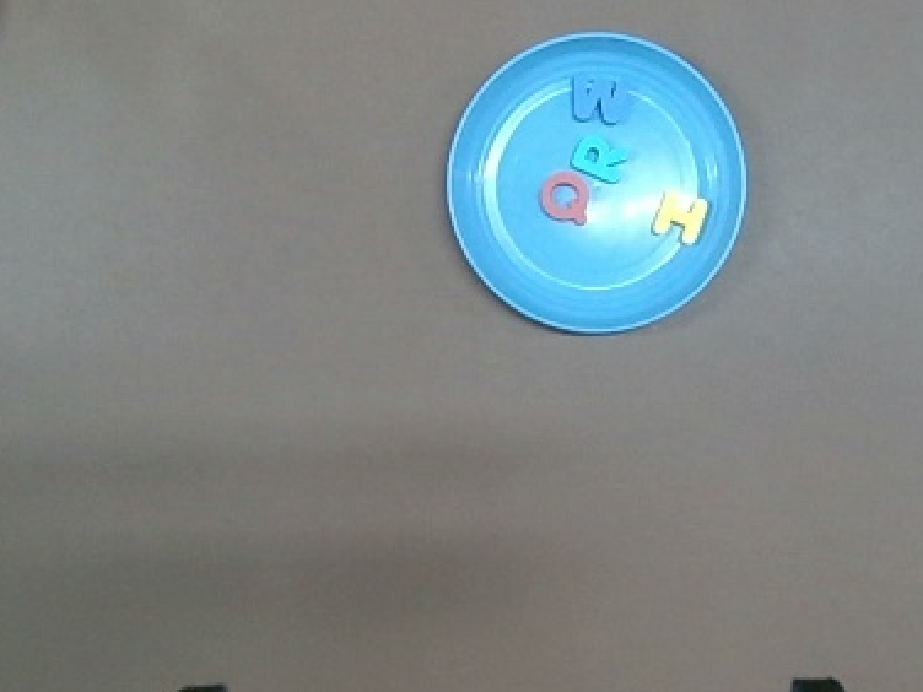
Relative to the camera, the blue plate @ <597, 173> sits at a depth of 644 millimeters.
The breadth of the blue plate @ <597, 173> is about 197 millimeters.
